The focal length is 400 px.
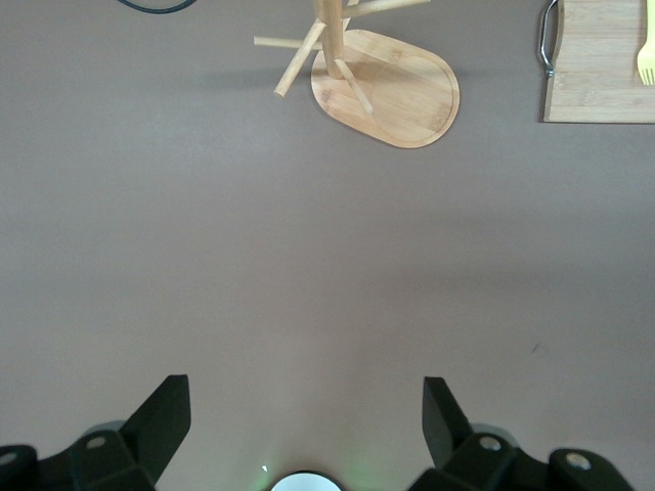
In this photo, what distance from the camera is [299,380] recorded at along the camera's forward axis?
682mm

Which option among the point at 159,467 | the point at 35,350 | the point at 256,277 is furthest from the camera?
the point at 35,350

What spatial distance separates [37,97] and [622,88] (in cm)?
86.1

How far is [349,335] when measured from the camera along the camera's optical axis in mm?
661

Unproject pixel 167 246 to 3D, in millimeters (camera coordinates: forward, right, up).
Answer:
(641, -265, 6)

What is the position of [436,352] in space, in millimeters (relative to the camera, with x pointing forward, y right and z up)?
(663, 177, -172)

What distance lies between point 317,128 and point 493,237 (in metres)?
0.321

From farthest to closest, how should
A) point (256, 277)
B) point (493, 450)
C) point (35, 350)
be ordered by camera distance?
point (35, 350)
point (256, 277)
point (493, 450)

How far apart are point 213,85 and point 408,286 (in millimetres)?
432

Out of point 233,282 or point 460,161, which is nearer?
point 460,161

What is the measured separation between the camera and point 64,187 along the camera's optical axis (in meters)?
0.628

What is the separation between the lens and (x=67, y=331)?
67.9cm

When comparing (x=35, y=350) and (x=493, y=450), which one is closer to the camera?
(x=493, y=450)

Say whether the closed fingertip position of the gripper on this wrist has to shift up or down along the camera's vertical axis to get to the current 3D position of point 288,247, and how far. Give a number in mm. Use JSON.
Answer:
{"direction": "up", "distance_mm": 67}

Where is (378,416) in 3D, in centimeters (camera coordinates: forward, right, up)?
(69.1, 8.3, -29.2)

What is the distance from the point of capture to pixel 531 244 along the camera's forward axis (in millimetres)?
620

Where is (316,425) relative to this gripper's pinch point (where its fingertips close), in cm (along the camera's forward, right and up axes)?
(53.5, -1.4, -24.8)

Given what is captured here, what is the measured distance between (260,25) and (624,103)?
53.2 centimetres

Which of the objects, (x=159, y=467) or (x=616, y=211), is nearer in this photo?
(x=159, y=467)

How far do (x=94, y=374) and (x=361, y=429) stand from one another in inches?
18.95

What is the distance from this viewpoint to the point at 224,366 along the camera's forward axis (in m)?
0.682

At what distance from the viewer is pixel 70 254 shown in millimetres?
650

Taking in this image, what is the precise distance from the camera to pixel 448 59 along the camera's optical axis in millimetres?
569

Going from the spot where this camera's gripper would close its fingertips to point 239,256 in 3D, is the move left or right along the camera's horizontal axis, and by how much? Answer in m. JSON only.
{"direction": "left", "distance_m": 0.136}

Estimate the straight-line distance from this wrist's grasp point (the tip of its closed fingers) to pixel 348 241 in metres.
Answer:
0.473

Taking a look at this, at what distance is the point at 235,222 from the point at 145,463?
0.530 m

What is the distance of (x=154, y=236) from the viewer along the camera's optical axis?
0.639m
